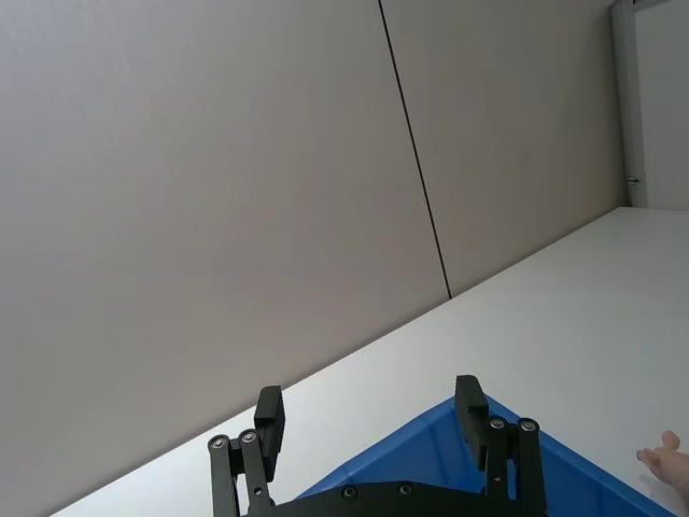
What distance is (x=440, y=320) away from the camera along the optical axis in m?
0.608

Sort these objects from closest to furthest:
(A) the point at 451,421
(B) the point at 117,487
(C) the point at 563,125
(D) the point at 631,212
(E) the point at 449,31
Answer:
(A) the point at 451,421 < (B) the point at 117,487 < (E) the point at 449,31 < (C) the point at 563,125 < (D) the point at 631,212

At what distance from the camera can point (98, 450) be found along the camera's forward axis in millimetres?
451

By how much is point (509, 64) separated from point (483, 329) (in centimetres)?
39.3

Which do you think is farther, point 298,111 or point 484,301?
point 484,301

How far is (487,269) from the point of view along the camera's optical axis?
27.05 inches

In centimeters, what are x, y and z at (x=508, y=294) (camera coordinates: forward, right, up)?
(62.1, 23.8, -6.2)

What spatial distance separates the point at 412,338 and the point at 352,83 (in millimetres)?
345

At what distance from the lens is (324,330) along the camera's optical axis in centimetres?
56.5

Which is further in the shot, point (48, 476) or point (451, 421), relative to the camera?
point (48, 476)

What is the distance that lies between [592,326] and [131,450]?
550 millimetres

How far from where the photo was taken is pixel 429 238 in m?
0.622

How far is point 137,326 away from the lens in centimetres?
45.3

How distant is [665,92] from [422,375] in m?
0.587

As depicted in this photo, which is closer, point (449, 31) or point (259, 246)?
point (259, 246)

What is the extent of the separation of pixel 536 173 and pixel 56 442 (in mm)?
738

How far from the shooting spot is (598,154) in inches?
29.29

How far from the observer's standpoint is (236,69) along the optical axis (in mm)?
470

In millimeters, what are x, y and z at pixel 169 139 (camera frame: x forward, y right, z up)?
(449, -188, 120)

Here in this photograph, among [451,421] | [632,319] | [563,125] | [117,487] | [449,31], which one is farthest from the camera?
[563,125]

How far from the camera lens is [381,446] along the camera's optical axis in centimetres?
31.1

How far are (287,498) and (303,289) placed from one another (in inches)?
9.32

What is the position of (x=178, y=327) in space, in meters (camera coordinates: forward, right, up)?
(0.473, -0.188, -0.085)
